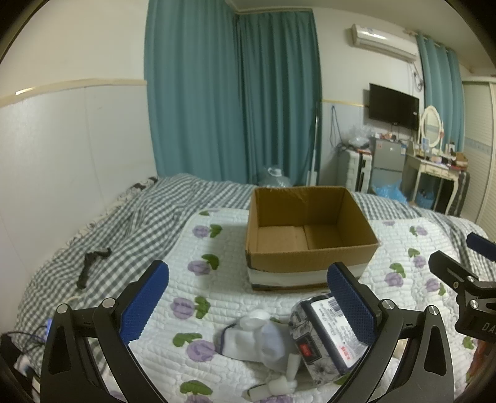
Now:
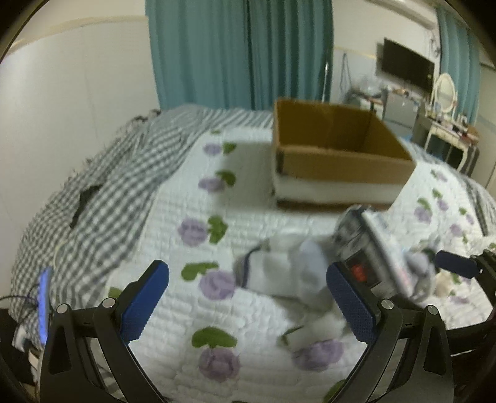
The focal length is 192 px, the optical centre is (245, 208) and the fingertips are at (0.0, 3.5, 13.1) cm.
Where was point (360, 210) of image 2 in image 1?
[310, 302]
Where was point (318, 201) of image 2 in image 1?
[286, 286]
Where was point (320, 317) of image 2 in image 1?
[277, 378]
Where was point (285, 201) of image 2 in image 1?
[258, 286]
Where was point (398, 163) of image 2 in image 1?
[360, 247]
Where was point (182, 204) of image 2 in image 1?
[174, 284]
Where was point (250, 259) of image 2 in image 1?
[225, 334]
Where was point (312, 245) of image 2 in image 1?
[271, 327]
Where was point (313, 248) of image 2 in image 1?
[272, 329]
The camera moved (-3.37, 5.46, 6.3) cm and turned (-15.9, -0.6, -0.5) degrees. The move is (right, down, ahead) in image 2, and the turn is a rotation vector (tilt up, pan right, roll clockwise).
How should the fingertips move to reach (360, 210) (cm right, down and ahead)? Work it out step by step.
In image 1: (310, 302)
Lens distortion: too large to triangulate
Estimated depth ≈ 16.3 cm
Right of the camera ≈ 11.2 cm
Down from the camera ≈ 0.2 cm
From the fingertips = (right, down, depth) - fingertips = (11.2, 0.2, 16.3) - (0.0, 3.5, 13.1) = (11.2, -3.3, 3.2) cm
Between the fingers? no
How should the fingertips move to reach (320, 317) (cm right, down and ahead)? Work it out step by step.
In image 1: (277, 378)
Lens distortion: too large to triangulate
Estimated depth ≈ 18.0 cm
Right of the camera ≈ 8.5 cm
Down from the camera ≈ 12.4 cm
From the fingertips = (right, down, depth) - fingertips = (8.5, 12.4, 18.0) - (0.0, 3.5, 13.1) = (8.5, 8.9, 4.9) cm
Between the fingers? no
